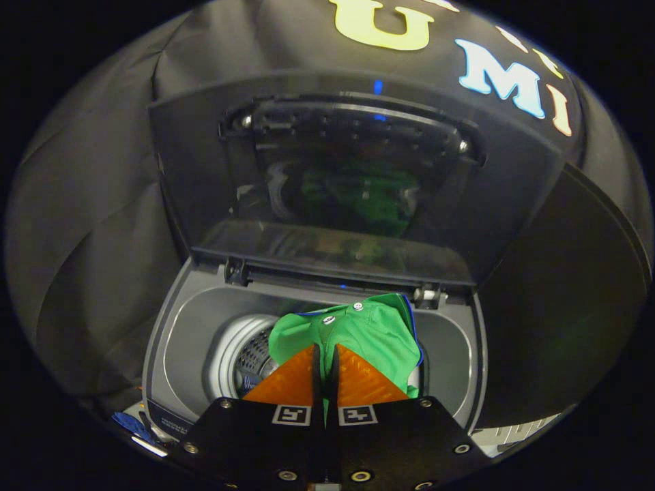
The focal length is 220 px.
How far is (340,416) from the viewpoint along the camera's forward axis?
0.187ft

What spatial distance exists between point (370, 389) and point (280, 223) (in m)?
0.19

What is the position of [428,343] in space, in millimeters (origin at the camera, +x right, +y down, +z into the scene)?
(127, 139, 234)

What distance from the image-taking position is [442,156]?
14.7cm

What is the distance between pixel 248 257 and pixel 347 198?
143 mm

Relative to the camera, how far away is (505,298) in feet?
0.77

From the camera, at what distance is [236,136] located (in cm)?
15.5

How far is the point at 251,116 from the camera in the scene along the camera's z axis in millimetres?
140

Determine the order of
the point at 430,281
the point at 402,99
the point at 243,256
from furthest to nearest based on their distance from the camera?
1. the point at 243,256
2. the point at 430,281
3. the point at 402,99

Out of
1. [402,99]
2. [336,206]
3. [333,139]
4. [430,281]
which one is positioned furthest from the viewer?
[430,281]

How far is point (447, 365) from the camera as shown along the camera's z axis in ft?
0.63

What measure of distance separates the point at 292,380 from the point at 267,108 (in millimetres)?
202

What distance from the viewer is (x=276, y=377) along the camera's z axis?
0.09m

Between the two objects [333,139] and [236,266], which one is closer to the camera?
[333,139]

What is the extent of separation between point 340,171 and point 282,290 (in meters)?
0.15

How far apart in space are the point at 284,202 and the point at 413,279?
6.61 inches

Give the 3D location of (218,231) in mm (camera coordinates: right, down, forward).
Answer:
(-131, -20, 246)

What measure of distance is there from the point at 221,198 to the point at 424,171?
0.638ft

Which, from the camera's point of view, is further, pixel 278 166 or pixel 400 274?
pixel 400 274

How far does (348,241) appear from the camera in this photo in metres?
0.23

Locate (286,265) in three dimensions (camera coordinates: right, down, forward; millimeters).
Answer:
(-47, 26, 250)

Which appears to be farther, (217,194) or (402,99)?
(217,194)

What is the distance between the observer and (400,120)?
13.2 centimetres
